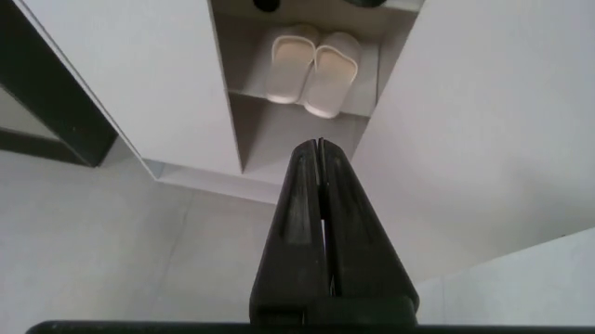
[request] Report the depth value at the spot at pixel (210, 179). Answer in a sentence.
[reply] Along the camera's viewing axis, the spot at pixel (210, 179) is 93.4 cm out.
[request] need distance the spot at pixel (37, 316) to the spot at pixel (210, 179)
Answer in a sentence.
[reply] A string stretched from the spot at pixel (37, 316) to the spot at pixel (210, 179) would measure 51.6 cm.
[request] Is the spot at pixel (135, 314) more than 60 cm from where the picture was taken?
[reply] yes
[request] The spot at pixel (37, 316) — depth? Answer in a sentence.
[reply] The distance from the camera to the spot at pixel (37, 316) comes out to 70.8 cm.
